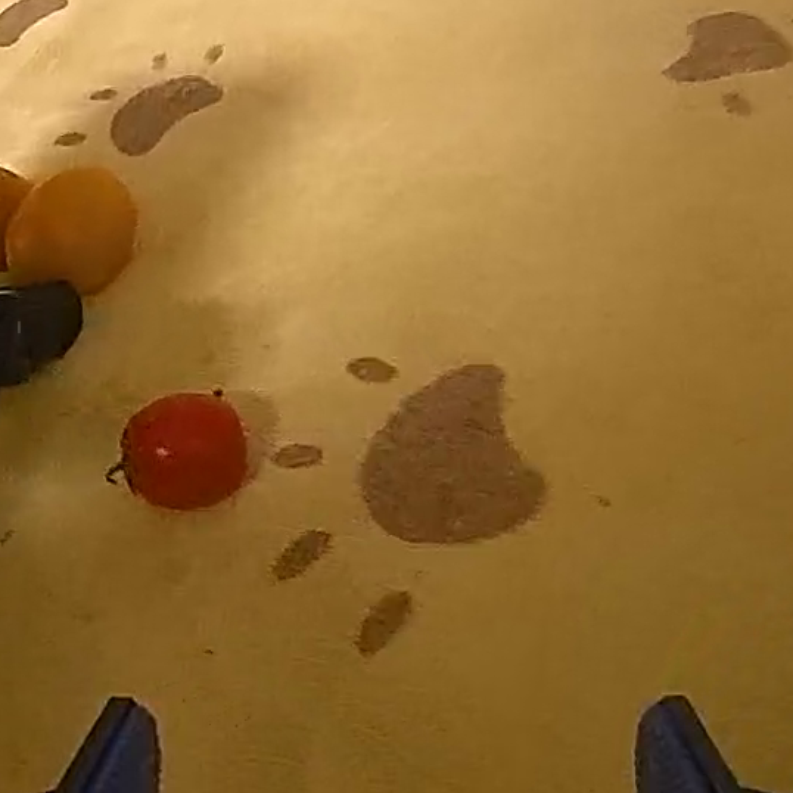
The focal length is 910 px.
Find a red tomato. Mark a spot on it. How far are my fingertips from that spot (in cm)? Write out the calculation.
Where the fingertips would meet: pixel (397, 737), depth ≈ 12.9 cm
Red tomato: pixel (187, 451), depth ≈ 18.8 cm
Ahead = object depth - fingertip depth = 18.8 - 12.9 = 5.9 cm
Right of the fingertips ≈ -4.4 cm
Down from the fingertips ≈ -4.4 cm
Total distance = √(ahead² + right² + down²) = √(5.9² + (-4.4)² + (-4.4)²) = 8.6 cm
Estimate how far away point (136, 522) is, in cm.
19.7
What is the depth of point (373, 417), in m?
0.196
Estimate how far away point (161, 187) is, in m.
0.260
